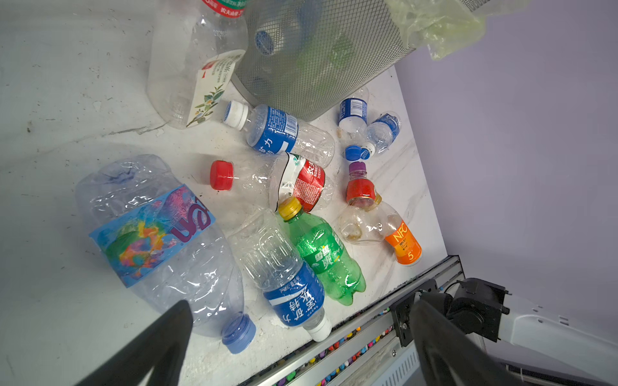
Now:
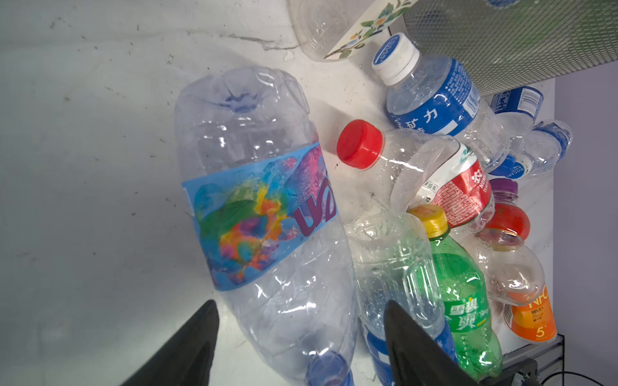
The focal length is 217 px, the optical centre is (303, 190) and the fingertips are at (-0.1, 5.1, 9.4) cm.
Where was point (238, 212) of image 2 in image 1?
[127, 239]
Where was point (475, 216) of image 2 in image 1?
[320, 194]
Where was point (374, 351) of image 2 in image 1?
[267, 301]
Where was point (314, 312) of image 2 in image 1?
[203, 285]
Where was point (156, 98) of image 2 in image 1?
[62, 190]
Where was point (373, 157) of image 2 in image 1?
[231, 180]
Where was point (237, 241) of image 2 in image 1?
[131, 255]
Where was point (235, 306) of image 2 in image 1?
[141, 293]
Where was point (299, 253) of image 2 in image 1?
[185, 253]
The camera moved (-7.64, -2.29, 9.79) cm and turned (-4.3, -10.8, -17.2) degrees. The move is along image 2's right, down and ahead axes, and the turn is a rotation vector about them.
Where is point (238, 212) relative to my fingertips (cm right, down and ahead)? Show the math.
Match in image 1: (127, 239)
Lens distortion: small
With the camera's turn undone = (127, 239) rotated by (4.3, 10.8, 17.2) degrees = (183, 176)
Shift in x = 183 - 238 = -55 px
Pixels from centre = 183 - 303 = -120 px
Depth = (focal length * move right - pixels from centre * move ahead) / shift = (217 * (-7.64) - (-120) * 9.79) / (-55) = (-1657.88 - (-1174.8)) / (-55) = -483.08 / (-55) = 8.8 cm
Right of the camera = (x - centre x) * depth / focal length = (238 - 303) * 8.8 / 217 = -2.6 cm
Down from the camera = (y - centre y) * depth / focal length = (212 - 190) * 8.8 / 217 = 0.9 cm
From the fingertips = (right, down, depth) - fingertips = (-2.6, 0.9, 8.8) - (-0.1, 5.1, 9.4) = (-2.5, -4.2, -0.6) cm
Would the fingertips close on that exact spot? no
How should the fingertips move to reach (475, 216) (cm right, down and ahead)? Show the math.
Match in image 1: (320, 194)
Lens distortion: small
With the camera's turn undone = (320, 194) rotated by (4.3, 10.8, 17.2) degrees = (362, 189)
Shift in x = 362 - 475 = -113 px
Pixels from centre = 362 - 303 = 59 px
Depth = (focal length * move right - pixels from centre * move ahead) / shift = (217 * (-7.64) - 59 * 9.79) / (-113) = (-1657.88 - 577.61) / (-113) = -2235.49 / (-113) = 19.8 cm
Right of the camera ≈ 15.7 cm
Down from the camera ≈ 2.2 cm
From the fingertips = (right, down, depth) - fingertips = (15.7, 2.2, 19.8) - (-0.1, 5.1, 9.4) = (15.8, -2.9, 10.4) cm
Would the fingertips close on that exact spot? no
